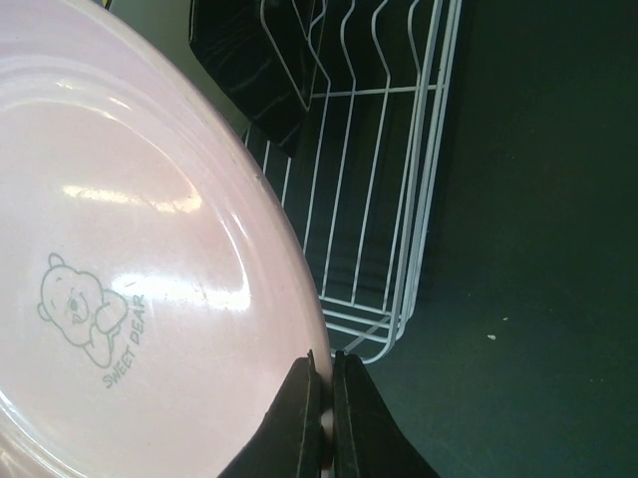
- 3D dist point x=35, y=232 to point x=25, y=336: 4.3 cm.
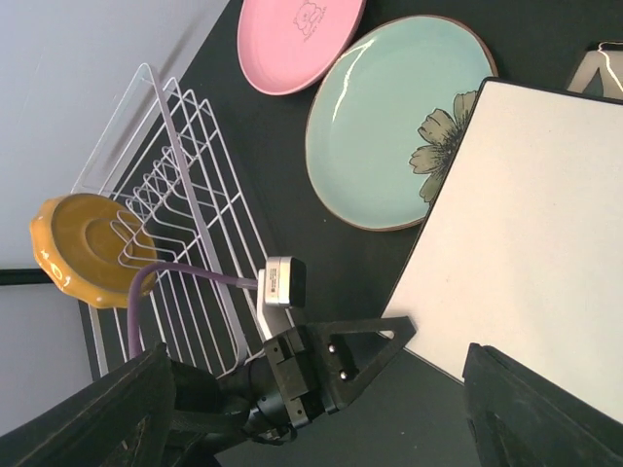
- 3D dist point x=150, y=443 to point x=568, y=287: 25.4 cm.
